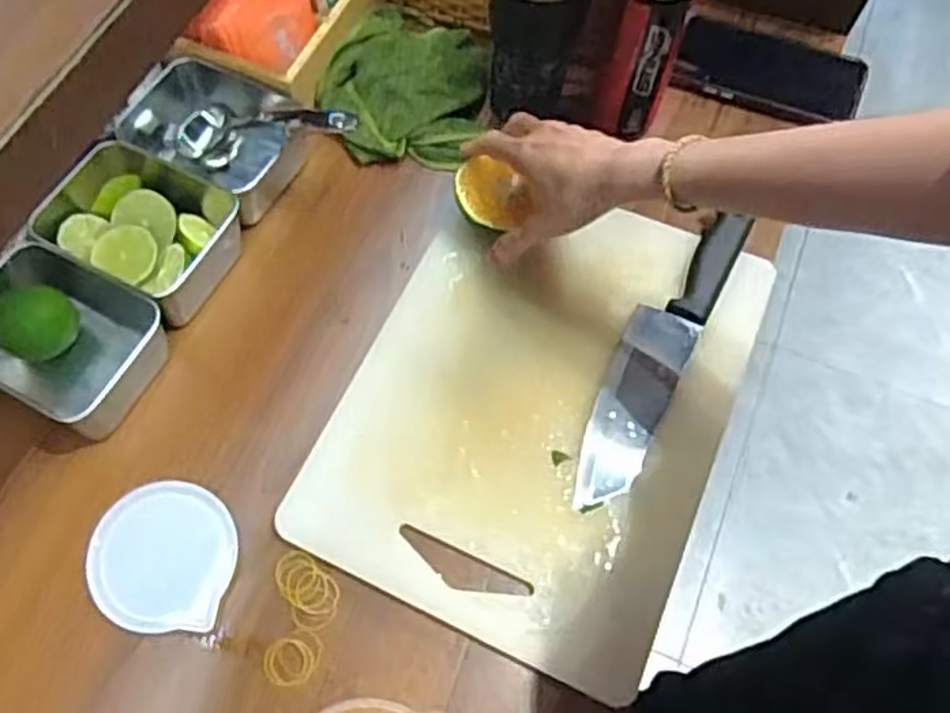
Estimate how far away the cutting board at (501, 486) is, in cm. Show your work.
Endpoints: (641, 216), (447, 626)
True size ≈ 32.3 cm
Apparent size = √((641 − 447)² + (626 − 216)²) = 454 px
Focal length ≈ 810 px
Distance from the camera = focal length × true size / apparent size = 810 × 32.3 / 454 = 57.6 cm
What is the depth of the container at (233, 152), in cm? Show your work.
Endpoints: (148, 76), (296, 176)
True size ≈ 14.6 cm
Apparent size = √((296 − 148)² + (176 − 76)²) = 179 px
Distance from the camera = focal length × true size / apparent size = 810 × 14.6 / 179 = 66.1 cm
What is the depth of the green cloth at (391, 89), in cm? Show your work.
Endpoints: (316, 92), (486, 92)
True size ≈ 14.5 cm
Apparent size = 486 − 316 = 170 px
Distance from the camera = focal length × true size / apparent size = 810 × 14.5 / 170 = 69.1 cm
